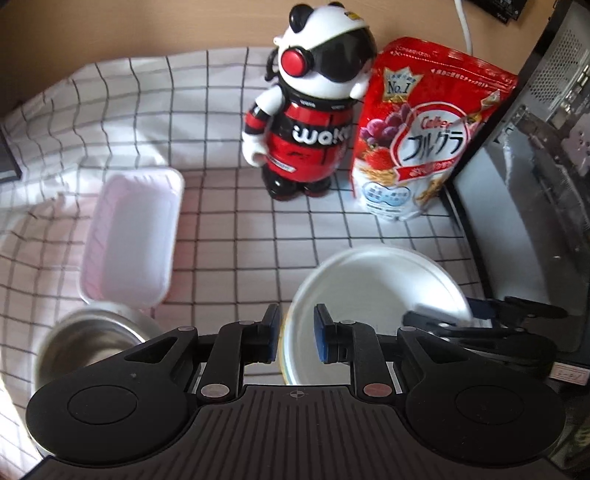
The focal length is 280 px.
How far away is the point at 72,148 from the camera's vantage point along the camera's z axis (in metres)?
0.276

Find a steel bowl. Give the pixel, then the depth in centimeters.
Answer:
(88, 343), 20.7 centimeters

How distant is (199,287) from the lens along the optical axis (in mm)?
290

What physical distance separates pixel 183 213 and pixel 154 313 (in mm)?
129

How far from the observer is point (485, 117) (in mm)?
277

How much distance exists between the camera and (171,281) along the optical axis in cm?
28.7

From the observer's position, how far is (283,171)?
301 mm

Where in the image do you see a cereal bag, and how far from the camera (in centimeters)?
(423,147), 27.1 centimeters

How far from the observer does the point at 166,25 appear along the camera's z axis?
8.38 inches

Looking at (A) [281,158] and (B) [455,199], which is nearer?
(A) [281,158]

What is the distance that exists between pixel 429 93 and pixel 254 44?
202 mm

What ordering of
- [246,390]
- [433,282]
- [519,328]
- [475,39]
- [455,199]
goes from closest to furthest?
[246,390] → [519,328] → [433,282] → [475,39] → [455,199]

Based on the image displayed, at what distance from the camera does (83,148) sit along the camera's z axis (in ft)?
0.925

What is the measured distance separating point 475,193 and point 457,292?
0.227 m

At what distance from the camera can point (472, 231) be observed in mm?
346

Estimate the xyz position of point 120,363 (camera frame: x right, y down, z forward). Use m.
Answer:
(-0.052, 0.034, 0.063)

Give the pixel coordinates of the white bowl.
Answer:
(375,295)

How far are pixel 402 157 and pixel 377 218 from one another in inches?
4.56

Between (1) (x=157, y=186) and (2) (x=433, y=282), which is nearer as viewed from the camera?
(2) (x=433, y=282)

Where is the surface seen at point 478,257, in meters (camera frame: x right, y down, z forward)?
(0.258, 0.017, 0.332)

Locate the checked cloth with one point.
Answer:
(207,122)

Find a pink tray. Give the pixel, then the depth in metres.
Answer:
(133,236), 0.300 metres
